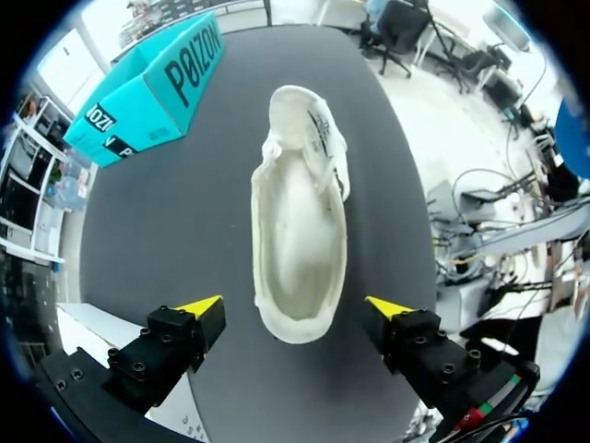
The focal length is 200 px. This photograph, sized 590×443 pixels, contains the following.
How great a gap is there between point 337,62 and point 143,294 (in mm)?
623

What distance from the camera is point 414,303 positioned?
0.706 ft

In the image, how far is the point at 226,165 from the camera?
26.6 centimetres

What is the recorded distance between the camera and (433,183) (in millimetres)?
1067

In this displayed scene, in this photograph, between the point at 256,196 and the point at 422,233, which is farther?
the point at 422,233

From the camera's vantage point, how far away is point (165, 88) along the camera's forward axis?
194mm

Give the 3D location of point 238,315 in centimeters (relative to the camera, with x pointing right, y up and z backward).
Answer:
(-7.0, -10.9, -21.6)

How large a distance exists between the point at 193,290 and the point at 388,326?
23.7cm

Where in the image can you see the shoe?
(300, 232)

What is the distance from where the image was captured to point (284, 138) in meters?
0.137

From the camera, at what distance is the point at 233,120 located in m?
0.289

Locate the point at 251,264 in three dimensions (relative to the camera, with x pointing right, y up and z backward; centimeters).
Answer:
(-5.4, -4.6, -23.1)

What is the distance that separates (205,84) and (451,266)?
1.237 metres

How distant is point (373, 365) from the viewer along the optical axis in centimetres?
19.6

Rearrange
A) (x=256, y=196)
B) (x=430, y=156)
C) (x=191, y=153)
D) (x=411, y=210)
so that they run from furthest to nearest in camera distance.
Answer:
(x=430, y=156) → (x=191, y=153) → (x=411, y=210) → (x=256, y=196)

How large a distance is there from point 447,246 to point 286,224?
1052mm

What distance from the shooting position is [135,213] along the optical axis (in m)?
0.251

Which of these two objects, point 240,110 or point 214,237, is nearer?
point 214,237
